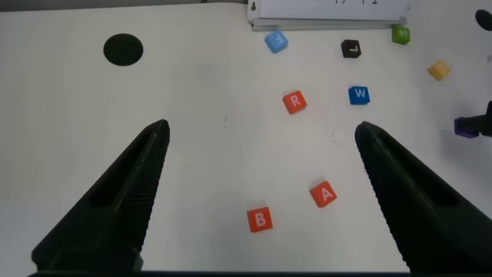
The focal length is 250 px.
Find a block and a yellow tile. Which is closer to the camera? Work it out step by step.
Block: at (258, 215), depth ~ 34.9 cm
Yellow tile: at (440, 69), depth ~ 49.1 cm
Compare the depths: 34.9 < 49.1
Closer: block
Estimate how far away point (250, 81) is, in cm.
41.7
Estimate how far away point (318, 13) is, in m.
0.448
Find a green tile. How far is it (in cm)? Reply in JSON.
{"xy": [400, 31], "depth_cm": 49.4}
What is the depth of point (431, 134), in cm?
46.4
